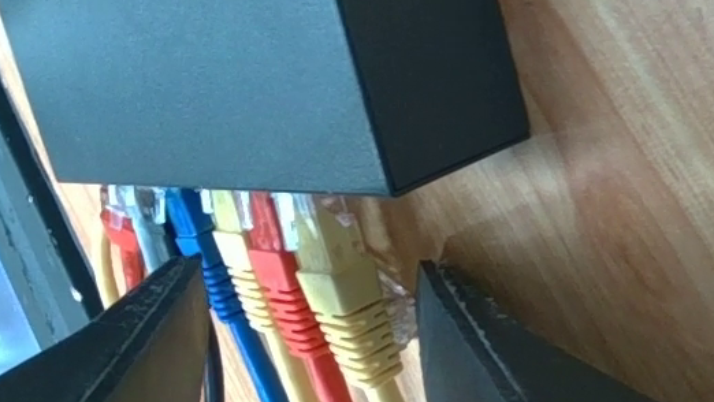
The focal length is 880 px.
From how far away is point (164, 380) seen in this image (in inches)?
4.40

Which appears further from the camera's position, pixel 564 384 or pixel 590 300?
pixel 590 300

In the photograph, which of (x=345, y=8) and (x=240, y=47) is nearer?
(x=345, y=8)

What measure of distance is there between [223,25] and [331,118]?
2.7cm

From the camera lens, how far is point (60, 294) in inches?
16.02

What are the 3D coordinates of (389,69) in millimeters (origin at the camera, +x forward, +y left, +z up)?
(109, -4, 16)

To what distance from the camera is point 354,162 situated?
0.372ft

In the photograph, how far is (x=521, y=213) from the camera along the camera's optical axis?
0.427 ft

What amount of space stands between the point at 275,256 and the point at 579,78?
7.0 centimetres

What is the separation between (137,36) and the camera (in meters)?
0.16

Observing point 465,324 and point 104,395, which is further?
point 465,324

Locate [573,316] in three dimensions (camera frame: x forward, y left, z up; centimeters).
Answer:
(12.9, -3.1, -1.7)

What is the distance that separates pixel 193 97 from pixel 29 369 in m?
0.06

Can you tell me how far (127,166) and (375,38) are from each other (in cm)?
9.3

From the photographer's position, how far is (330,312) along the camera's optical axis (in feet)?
0.50

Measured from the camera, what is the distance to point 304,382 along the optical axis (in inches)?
7.45

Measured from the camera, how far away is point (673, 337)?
115mm

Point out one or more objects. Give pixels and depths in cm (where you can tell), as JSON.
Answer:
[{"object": "blue plug", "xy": [193, 238]}, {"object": "red plug", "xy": [278, 252], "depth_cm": 16.1}, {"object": "yellow plug", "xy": [348, 293], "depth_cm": 14.8}]
